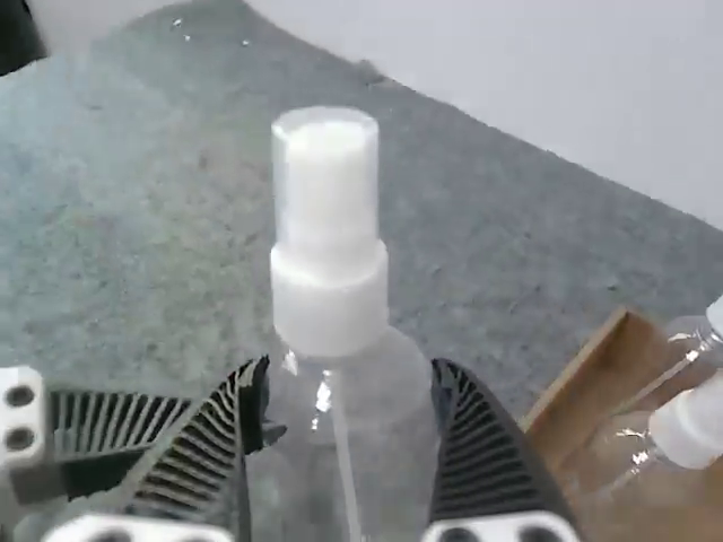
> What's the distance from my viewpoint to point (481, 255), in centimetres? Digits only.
36.3
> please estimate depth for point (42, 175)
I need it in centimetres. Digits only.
39.4
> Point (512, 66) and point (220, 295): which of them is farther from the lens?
point (512, 66)
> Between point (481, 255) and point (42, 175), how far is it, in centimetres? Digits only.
33.9
